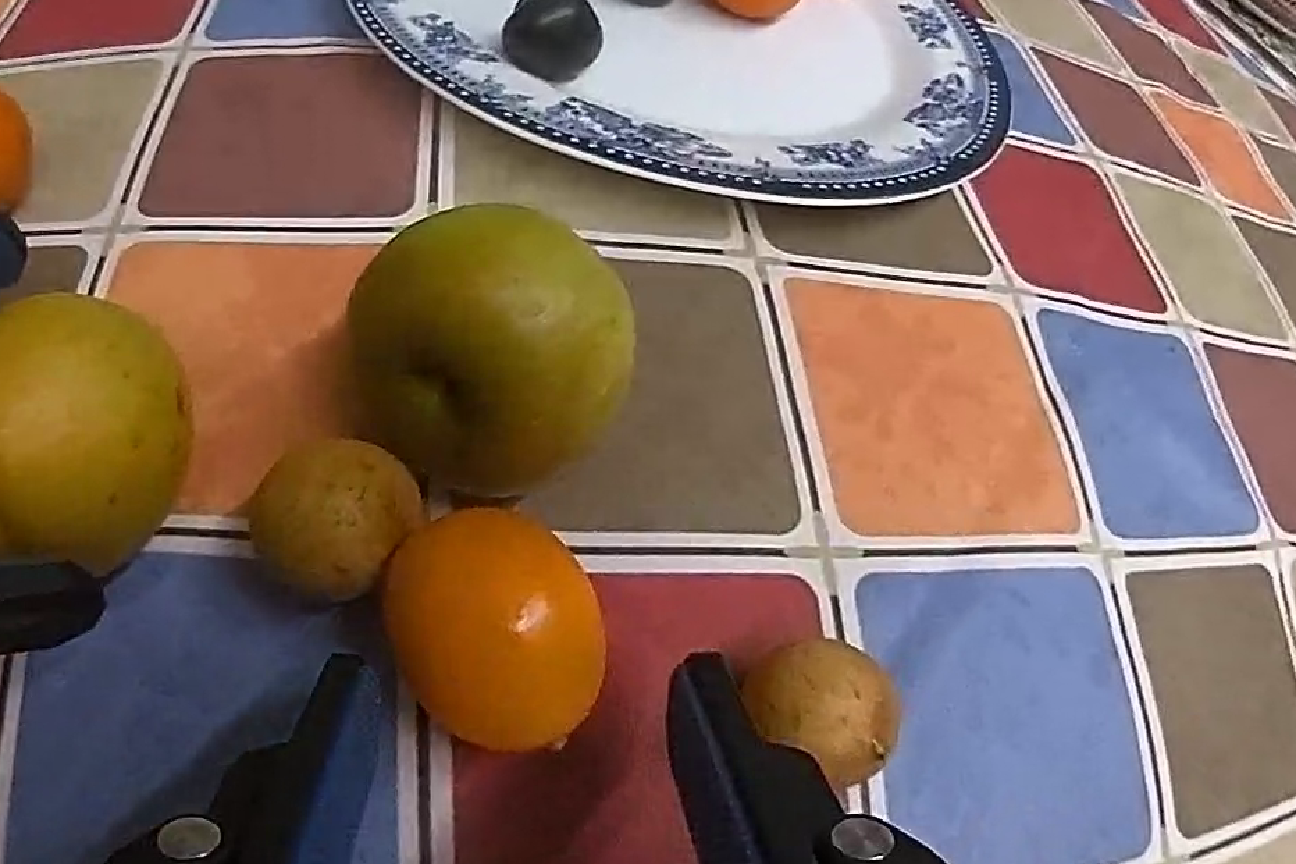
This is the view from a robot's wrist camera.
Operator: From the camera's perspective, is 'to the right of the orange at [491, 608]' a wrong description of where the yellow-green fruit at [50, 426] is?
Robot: yes
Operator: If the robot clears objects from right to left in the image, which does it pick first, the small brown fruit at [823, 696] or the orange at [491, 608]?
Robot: the small brown fruit
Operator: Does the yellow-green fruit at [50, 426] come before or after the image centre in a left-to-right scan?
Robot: before
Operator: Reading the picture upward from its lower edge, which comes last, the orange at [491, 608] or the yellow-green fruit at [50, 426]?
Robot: the yellow-green fruit
